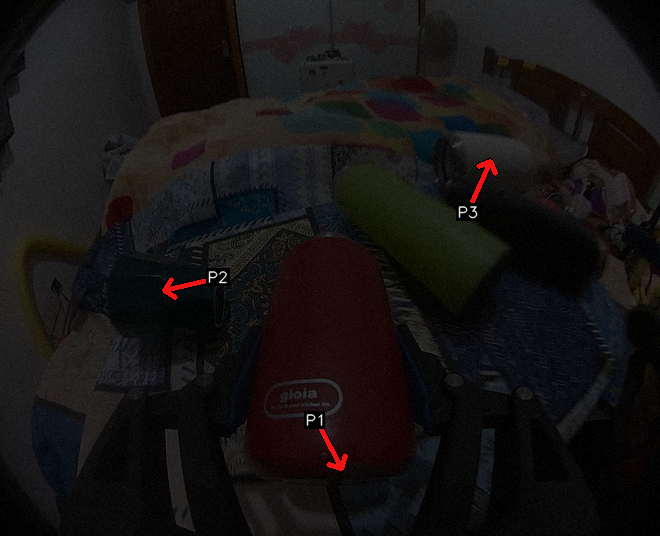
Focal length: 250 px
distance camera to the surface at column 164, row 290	15 cm.
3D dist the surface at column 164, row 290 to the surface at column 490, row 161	34 cm.
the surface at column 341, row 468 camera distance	5 cm.
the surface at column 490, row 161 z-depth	23 cm.
